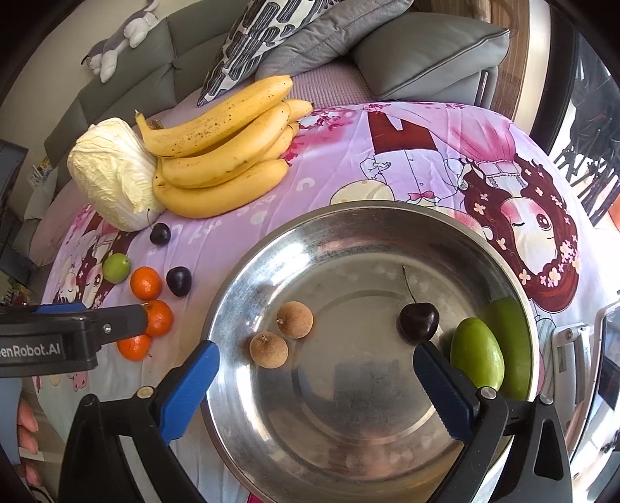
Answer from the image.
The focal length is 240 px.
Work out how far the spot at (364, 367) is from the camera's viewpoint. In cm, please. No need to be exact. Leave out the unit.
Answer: 15
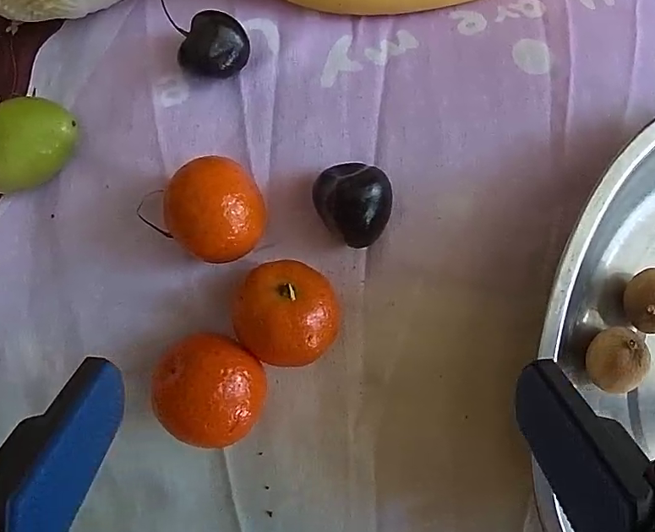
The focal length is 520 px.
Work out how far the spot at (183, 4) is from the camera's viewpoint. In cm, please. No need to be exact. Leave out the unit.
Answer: 18
